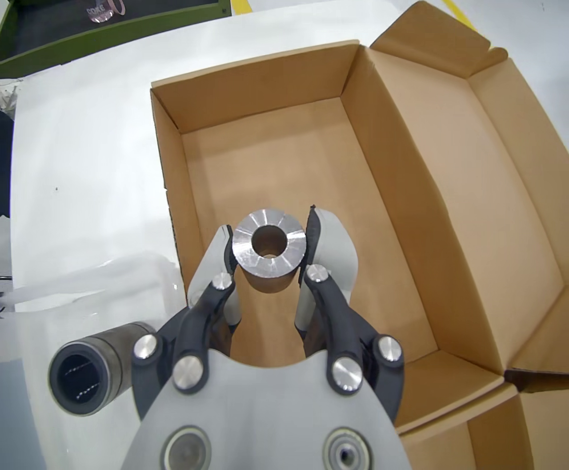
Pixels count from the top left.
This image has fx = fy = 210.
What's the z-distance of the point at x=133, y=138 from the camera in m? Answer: 0.251m from the camera.
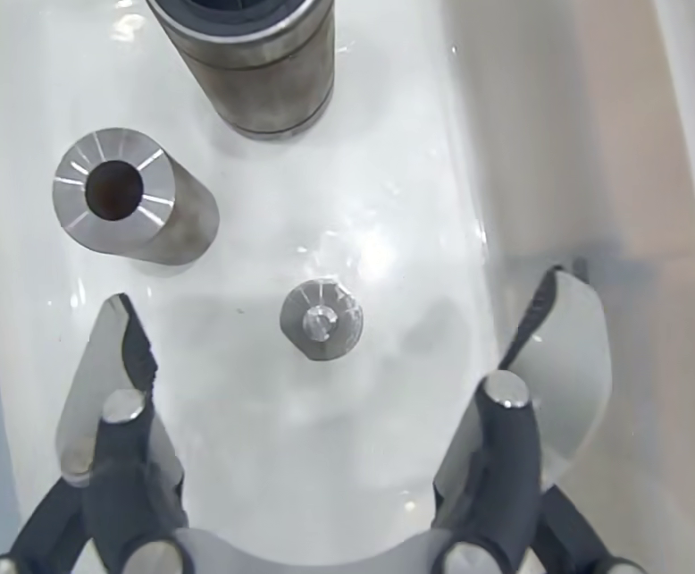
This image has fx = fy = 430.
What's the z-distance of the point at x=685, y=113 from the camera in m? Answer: 0.079m from the camera.
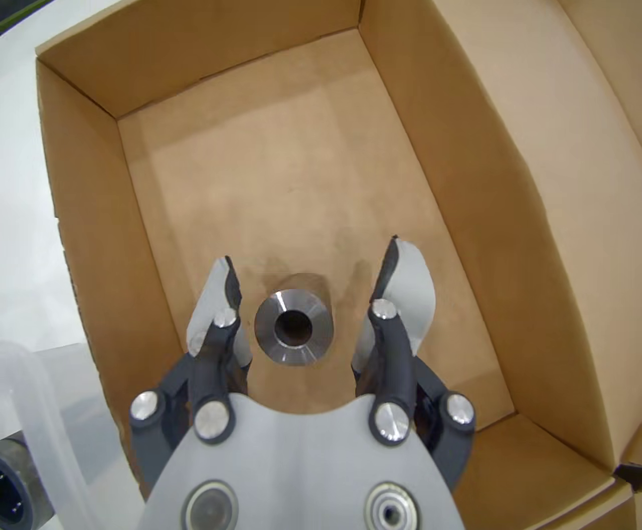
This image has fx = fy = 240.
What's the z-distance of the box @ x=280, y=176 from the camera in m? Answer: 0.169m from the camera.
